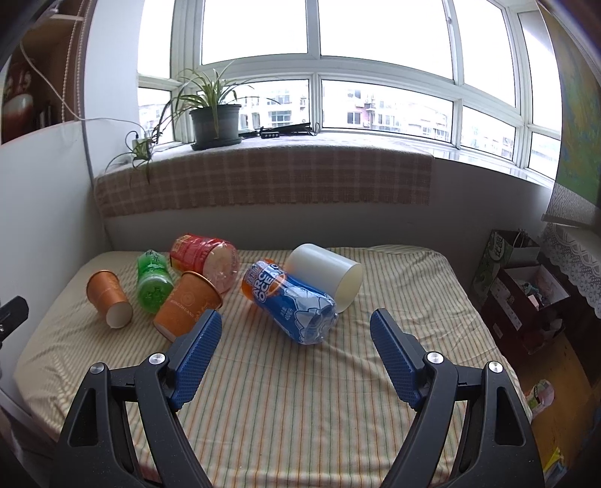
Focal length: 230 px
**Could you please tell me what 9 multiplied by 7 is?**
It is 63

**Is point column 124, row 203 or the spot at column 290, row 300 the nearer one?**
the spot at column 290, row 300

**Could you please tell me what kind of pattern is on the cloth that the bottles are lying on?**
Stripes

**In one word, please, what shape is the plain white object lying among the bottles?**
Cylindrical

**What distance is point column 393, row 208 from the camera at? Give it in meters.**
0.511 m

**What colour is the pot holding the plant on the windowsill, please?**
Dark grey or black

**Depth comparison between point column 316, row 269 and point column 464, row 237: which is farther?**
point column 464, row 237

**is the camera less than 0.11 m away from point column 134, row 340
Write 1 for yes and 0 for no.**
0

